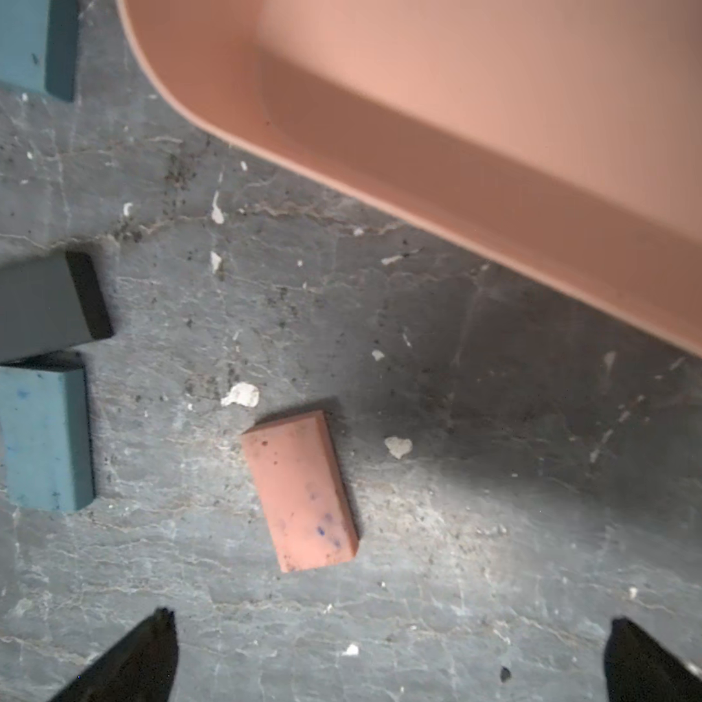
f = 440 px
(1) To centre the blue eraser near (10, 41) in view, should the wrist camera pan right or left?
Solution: Left.
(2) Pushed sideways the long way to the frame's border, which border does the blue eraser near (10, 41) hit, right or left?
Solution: Right.
